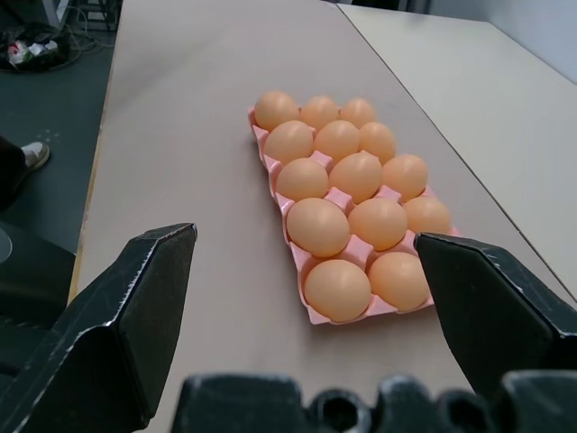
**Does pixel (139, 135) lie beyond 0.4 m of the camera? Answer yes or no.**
No

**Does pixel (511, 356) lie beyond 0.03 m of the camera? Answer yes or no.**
Yes

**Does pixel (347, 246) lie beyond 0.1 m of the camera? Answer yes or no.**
Yes

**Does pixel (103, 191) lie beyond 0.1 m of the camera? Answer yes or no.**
Yes

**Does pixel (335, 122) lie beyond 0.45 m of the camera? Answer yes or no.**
No

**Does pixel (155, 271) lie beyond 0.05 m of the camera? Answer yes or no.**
Yes

